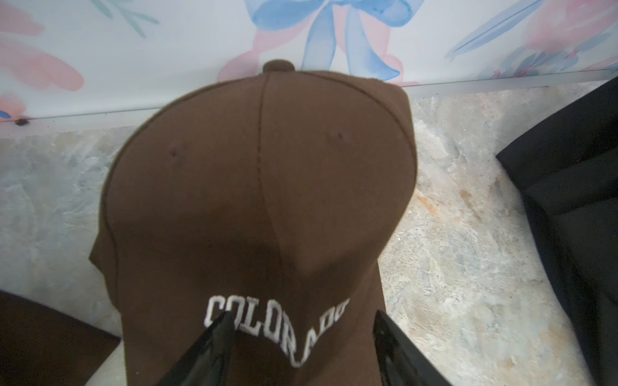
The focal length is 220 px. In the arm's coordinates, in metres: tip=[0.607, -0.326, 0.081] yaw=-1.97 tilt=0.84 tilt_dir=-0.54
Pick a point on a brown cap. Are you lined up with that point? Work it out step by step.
Brown cap: at (258, 188)
Going straight down, the gripper lands at: (304, 318)
Error right in the picture ~ -0.022 m
Error up in the picture ~ 0.042 m
Picture right, in the arm's axes = (cos(yaw), sin(yaw)) = (cos(-1.97), sin(-1.97)) = (-0.389, -0.921)
Picture up, in the arm's axes = (-sin(yaw), cos(yaw)) = (0.921, -0.389)
Move = error right * picture right + error up * picture up = -0.022 * (-0.389, -0.921) + 0.042 * (0.921, -0.389) = (0.047, 0.004) m
Target = tip + move = (0.607, -0.326) + (0.047, 0.004) = (0.654, -0.322) m
Distance to move = sqrt(0.047**2 + 0.004**2) = 0.047 m
Lined up (within 0.02 m)? 0.047 >= 0.02, so no
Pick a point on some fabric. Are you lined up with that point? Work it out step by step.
Fabric: at (561, 161)
Going straight down, the gripper lands at: (304, 318)
Error right in the picture ~ 0.222 m
Error up in the picture ~ 0.102 m
Picture right, in the arm's axes = (cos(yaw), sin(yaw)) = (cos(-1.97), sin(-1.97)) = (-0.389, -0.921)
Picture up, in the arm's axes = (-sin(yaw), cos(yaw)) = (0.921, -0.389)
Move = error right * picture right + error up * picture up = 0.222 * (-0.389, -0.921) + 0.102 * (0.921, -0.389) = (0.008, -0.244) m
Target = tip + move = (0.607, -0.326) + (0.008, -0.244) = (0.615, -0.570) m
Distance to move = sqrt(0.008**2 + (-0.244)**2) = 0.244 m
Lined up (within 0.02 m)? 0.244 >= 0.02, so no
